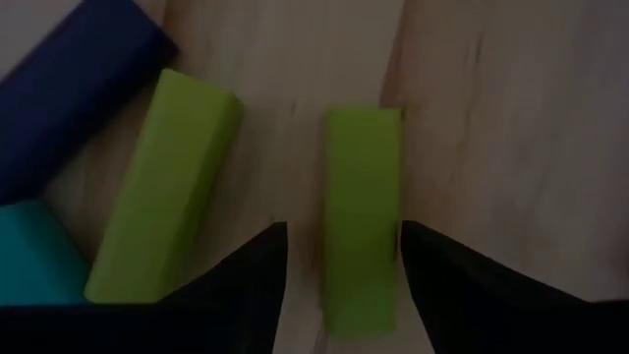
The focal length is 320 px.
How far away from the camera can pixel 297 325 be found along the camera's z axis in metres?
0.12

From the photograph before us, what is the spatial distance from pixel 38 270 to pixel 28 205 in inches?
0.86

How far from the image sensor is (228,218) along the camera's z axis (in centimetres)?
11.4

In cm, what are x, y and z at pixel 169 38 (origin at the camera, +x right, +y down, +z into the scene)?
(-4.8, -4.6, 10.3)

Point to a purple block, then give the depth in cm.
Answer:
(68,88), 9.4 cm

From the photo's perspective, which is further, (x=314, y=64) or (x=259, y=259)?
(x=314, y=64)

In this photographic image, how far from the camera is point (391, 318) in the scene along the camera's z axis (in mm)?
106

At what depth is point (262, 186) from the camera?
0.376 ft

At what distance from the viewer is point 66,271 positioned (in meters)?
0.10

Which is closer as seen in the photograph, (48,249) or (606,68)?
(48,249)

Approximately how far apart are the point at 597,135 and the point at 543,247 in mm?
49

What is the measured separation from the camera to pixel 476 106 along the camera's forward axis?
11.9 centimetres

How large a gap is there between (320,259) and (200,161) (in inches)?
2.17

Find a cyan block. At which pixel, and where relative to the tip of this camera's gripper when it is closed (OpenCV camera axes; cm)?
(28,257), offset (-9.9, 0.5, -1.3)

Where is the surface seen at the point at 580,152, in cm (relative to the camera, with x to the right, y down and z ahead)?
(10.4, -1.1, 12.4)

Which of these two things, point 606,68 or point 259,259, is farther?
point 606,68

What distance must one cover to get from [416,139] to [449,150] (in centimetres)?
1.4

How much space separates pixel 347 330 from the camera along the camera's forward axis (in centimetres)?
10.5

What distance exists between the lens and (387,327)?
0.347 ft

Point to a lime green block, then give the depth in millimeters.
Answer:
(363, 197), 100 millimeters
